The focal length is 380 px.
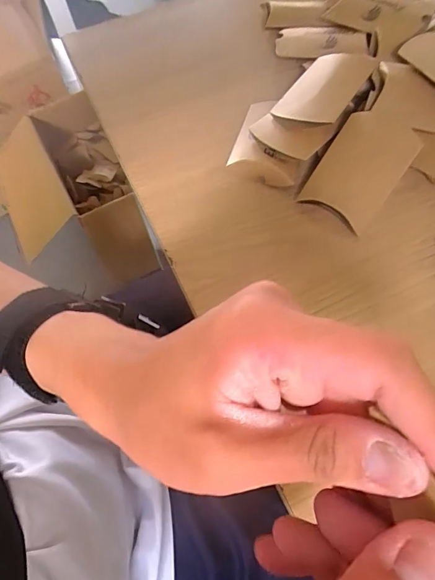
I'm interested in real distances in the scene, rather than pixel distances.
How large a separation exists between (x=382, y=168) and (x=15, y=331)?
27.1 centimetres

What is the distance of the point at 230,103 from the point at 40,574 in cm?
43.2

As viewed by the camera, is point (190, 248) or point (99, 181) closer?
point (190, 248)

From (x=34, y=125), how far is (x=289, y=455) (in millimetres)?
1107

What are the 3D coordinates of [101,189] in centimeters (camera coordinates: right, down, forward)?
(-27.5, -23.8, 90.3)

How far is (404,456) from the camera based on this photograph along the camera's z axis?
10.8 cm

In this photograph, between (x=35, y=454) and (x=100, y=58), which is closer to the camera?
(x=35, y=454)

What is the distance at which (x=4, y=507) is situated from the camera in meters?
0.296

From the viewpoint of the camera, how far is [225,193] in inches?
12.27

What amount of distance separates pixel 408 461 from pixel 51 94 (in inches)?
47.53

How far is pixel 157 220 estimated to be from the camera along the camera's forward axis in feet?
1.032

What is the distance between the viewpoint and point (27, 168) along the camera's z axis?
1061mm

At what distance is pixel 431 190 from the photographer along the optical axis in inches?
11.99

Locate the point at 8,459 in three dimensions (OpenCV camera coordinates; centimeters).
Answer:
(-17.3, 14.1, 31.7)

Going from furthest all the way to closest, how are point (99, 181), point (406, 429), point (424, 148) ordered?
1. point (99, 181)
2. point (424, 148)
3. point (406, 429)

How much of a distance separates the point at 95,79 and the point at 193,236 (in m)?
0.215

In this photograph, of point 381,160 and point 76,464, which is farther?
point 76,464

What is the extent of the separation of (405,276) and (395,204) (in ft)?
0.191

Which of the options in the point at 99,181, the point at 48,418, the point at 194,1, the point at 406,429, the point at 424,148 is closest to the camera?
the point at 406,429

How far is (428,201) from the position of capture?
0.987 ft

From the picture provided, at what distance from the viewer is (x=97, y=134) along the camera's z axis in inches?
39.76

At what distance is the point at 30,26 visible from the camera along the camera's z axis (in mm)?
988

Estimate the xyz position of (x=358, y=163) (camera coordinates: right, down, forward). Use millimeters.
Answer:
(106, -95, 288)
